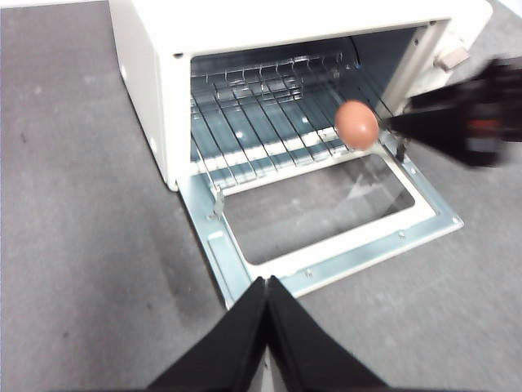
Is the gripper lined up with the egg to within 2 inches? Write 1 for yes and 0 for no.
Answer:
0
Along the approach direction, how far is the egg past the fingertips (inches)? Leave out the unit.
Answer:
11.0
